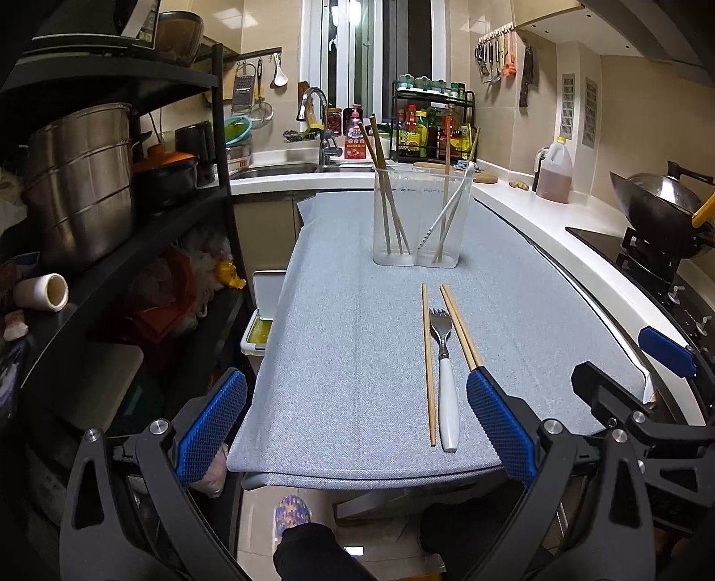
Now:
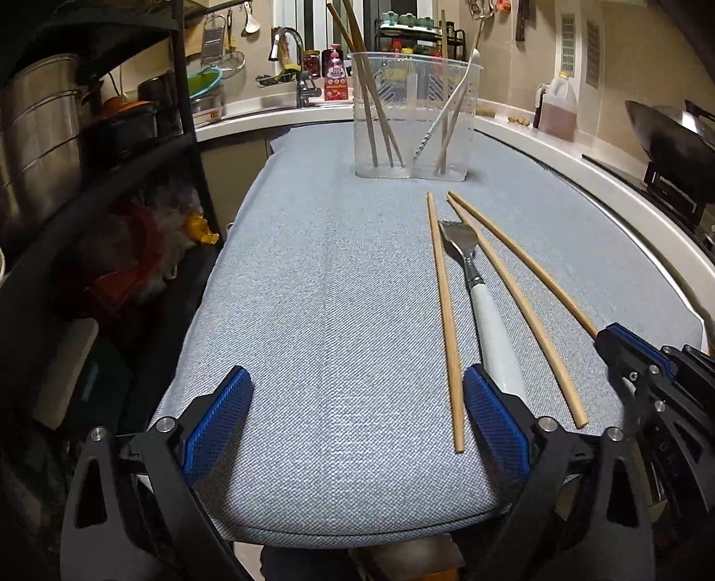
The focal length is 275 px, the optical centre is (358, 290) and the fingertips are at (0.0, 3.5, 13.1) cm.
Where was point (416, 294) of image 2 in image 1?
[408, 363]
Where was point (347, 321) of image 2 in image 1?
[368, 377]
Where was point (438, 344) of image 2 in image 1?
[418, 391]
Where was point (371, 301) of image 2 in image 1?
[382, 366]
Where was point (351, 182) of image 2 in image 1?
[370, 268]
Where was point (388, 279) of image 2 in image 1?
[392, 352]
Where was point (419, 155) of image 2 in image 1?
[422, 246]
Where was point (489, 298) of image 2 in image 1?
[449, 367]
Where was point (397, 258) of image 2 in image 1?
[399, 338]
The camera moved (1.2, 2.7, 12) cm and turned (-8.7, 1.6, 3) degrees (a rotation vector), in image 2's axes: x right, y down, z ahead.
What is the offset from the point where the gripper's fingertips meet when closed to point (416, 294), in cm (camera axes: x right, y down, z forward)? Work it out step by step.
In image 1: (408, 363)
Lens distortion: too large to triangulate
Depth ≈ 15.9 cm
Right of the camera = (x - centre x) · depth / focal length = (416 - 358) · 15.9 / 275 = 3.4 cm
Down from the camera = (y - centre y) · depth / focal length = (294 - 290) · 15.9 / 275 = 0.2 cm
From the fingertips = (right, down, depth) - fingertips = (3.4, 0.2, 15.9) - (0.0, 3.5, 13.1) = (3.4, -3.3, 2.8) cm
Between the fingers? no
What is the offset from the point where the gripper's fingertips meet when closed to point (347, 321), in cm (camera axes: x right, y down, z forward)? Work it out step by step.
In image 1: (368, 377)
Lens distortion: too large to triangulate
Depth ≈ 14.4 cm
Right of the camera = (x - centre x) · depth / focal length = (347 - 358) · 14.4 / 275 = -0.6 cm
Down from the camera = (y - centre y) · depth / focal length = (321 - 290) · 14.4 / 275 = 1.6 cm
From the fingertips = (right, down, depth) - fingertips = (-0.6, 1.6, 14.4) - (0.0, 3.5, 13.1) = (-0.6, -1.9, 1.3) cm
Between the fingers? no
